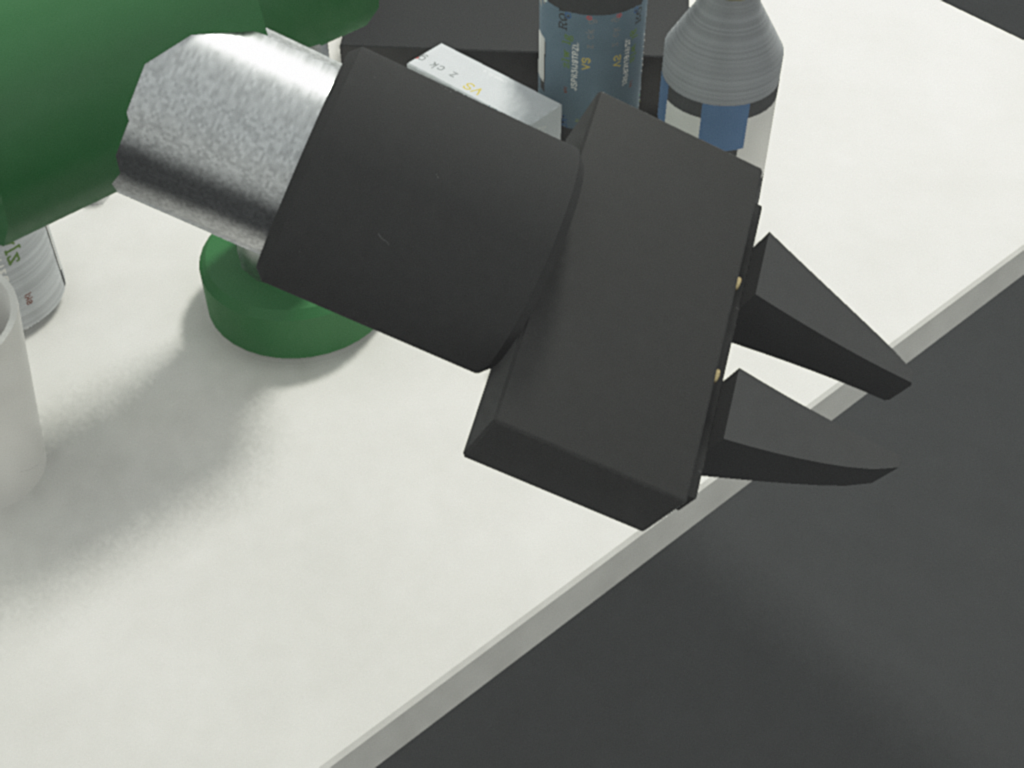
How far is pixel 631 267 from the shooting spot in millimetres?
394

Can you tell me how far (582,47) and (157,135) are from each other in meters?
0.422

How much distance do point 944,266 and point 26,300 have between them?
50.1 cm

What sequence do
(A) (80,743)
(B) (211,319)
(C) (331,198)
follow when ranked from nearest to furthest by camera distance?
1. (C) (331,198)
2. (A) (80,743)
3. (B) (211,319)

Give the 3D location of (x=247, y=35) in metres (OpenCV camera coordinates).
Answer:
(-0.072, -0.095, 0.364)

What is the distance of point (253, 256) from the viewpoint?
26.81 inches

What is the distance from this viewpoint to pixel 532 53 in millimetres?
820

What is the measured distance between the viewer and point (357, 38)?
2.721 feet

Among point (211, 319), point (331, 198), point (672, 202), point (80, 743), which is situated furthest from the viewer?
point (211, 319)

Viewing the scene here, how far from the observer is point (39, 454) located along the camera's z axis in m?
0.640

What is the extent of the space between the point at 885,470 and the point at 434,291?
151 mm

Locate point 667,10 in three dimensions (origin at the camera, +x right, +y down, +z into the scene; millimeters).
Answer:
(99, -238, 852)

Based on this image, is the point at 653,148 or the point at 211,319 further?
the point at 211,319

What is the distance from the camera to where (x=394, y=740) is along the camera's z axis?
57.1cm

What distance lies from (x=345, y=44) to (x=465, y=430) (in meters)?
0.291

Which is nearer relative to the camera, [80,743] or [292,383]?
[80,743]

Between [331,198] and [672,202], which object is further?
[672,202]

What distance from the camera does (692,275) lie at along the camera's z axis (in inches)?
15.78

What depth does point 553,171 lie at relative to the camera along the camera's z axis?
0.370 m

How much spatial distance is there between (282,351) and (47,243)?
0.453 feet

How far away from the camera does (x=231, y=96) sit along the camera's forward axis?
354 millimetres

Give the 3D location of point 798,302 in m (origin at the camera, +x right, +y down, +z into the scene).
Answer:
(0.089, -0.025, 0.413)

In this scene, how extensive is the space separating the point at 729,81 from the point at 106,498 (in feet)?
1.226
